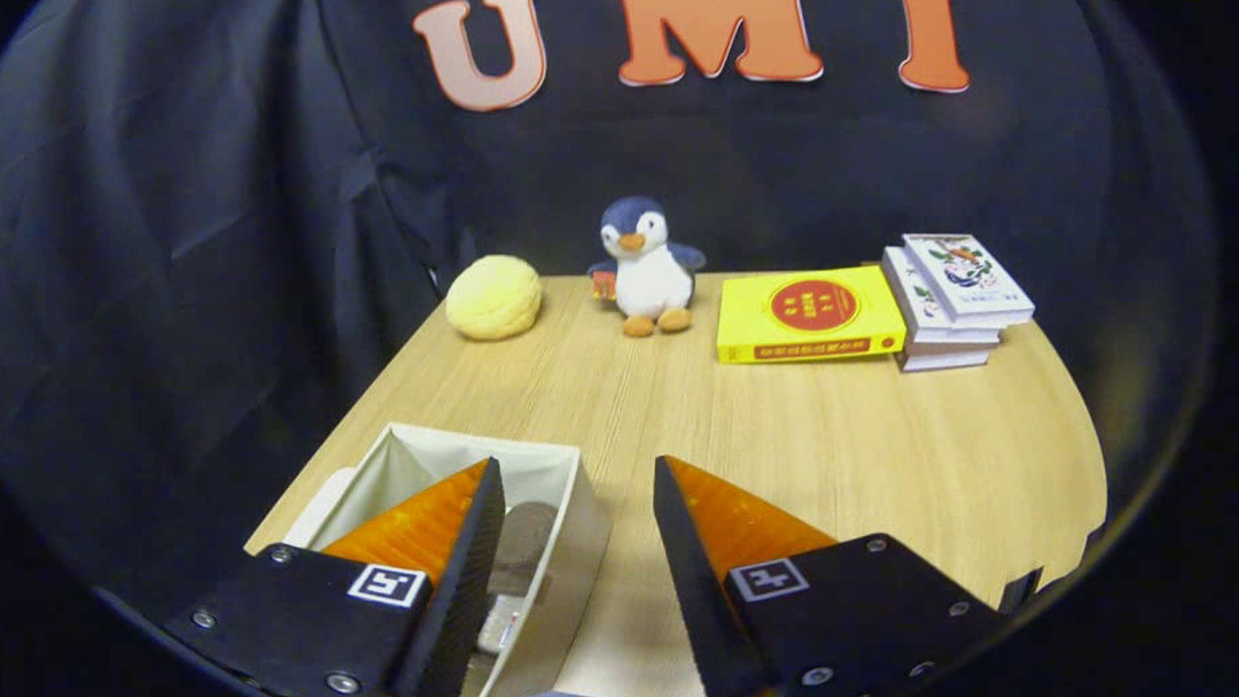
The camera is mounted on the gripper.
Operator: Estimate how far from the lens the storage box at pixel column 414, row 455 is.
Robot: About 15.0 in.
Operator: check: width of the yellow round plush bun < 10 in? Write 1 for yes and 0 for no.
Robot: 1
Operator: Range to the penguin plush?
Robot: About 26.0 in.
